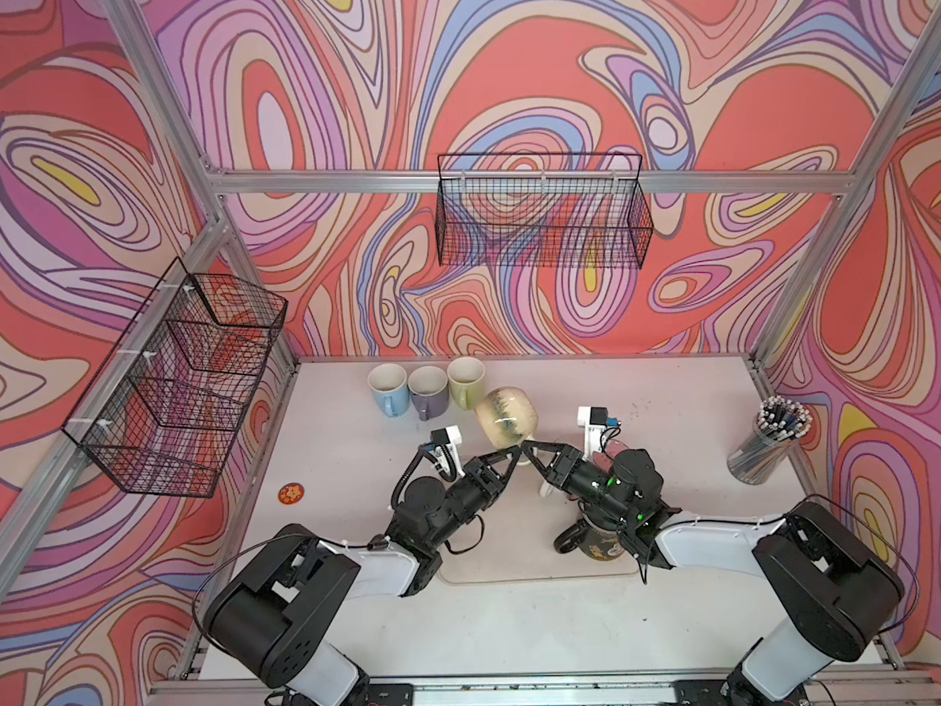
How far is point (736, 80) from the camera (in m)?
0.814
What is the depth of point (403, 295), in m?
1.130
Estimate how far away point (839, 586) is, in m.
0.480
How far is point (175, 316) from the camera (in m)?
0.790
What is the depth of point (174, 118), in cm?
80.5
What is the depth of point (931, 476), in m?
0.770
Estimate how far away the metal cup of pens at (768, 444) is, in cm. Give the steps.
True size ≈ 19.3 cm
Opposite edges: (743, 484), (794, 403)
Apparent size = √((794 - 743)² + (484 - 403)²) = 96 px
Focal length ≈ 490 px
Distance from the camera = focal length · true size / apparent size = 490 · 19.3 / 96 = 98.5 cm
